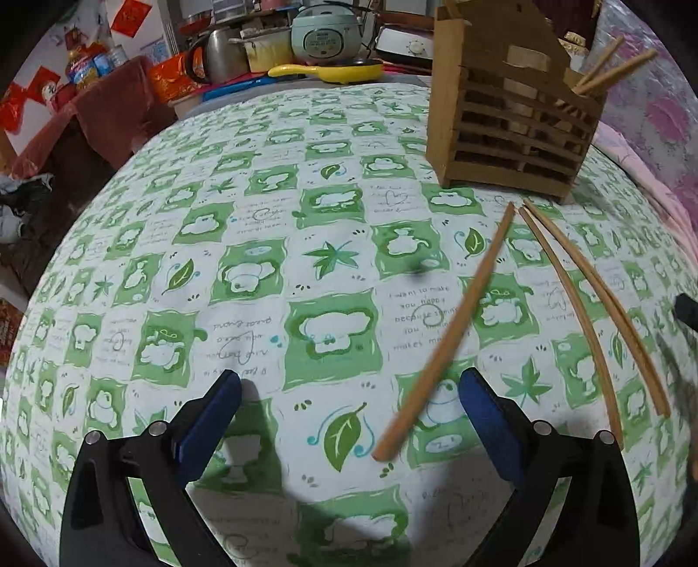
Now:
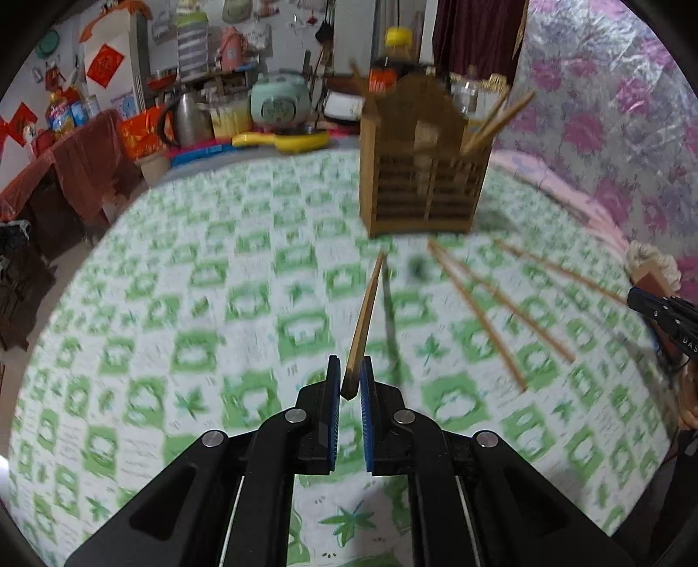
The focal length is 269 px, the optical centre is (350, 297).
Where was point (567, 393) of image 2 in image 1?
[651, 451]
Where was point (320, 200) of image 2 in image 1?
[372, 132]
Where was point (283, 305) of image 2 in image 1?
[304, 281]
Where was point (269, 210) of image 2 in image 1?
[302, 140]
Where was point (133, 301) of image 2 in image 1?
[112, 260]
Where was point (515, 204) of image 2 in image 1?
[601, 178]
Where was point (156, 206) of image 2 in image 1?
[169, 142]
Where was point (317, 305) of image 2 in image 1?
[360, 284]
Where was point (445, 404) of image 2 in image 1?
hidden
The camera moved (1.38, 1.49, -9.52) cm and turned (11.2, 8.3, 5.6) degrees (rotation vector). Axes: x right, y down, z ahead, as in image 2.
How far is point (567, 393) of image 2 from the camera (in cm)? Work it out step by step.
Match in image 1: (651, 451)
Lens distortion: too large to triangulate
Depth ≈ 16.9 cm
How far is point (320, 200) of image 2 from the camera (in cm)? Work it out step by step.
Match in image 1: (372, 132)
Lens distortion: too large to triangulate
Depth ≈ 38.3 cm
